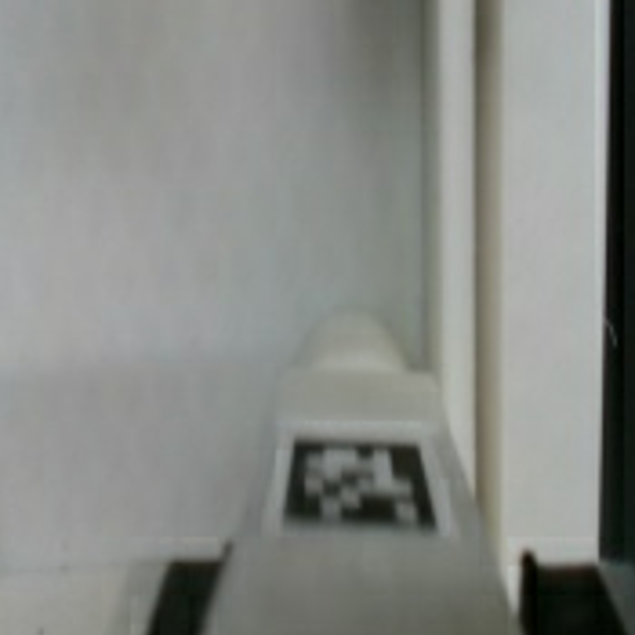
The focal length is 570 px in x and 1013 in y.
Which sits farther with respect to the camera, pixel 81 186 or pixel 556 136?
pixel 81 186

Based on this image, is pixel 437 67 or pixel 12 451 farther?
pixel 12 451

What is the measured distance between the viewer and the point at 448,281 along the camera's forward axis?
11.5cm

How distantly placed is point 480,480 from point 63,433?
0.341 ft

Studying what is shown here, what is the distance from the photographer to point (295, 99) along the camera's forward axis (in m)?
0.138

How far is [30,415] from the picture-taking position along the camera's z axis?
0.150 meters

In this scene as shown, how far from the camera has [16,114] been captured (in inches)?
5.58

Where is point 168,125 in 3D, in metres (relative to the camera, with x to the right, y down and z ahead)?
(-0.036, -0.026, 0.140)

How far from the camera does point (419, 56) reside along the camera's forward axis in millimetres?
135

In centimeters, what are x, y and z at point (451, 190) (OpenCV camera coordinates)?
(2.7, -1.4, 11.2)

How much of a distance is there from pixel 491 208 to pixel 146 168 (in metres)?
0.082

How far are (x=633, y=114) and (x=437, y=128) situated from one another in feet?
0.181

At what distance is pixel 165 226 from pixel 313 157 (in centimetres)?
3.8

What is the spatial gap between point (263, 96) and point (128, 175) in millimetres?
35

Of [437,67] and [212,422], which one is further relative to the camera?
[212,422]

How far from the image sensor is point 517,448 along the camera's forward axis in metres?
0.118

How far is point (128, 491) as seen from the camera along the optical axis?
15.1 centimetres

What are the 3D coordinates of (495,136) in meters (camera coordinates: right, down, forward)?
(0.035, -0.020, 0.111)

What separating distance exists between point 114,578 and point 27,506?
2.5 centimetres

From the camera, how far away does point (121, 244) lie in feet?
0.473

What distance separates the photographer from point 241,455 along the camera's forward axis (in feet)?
0.488
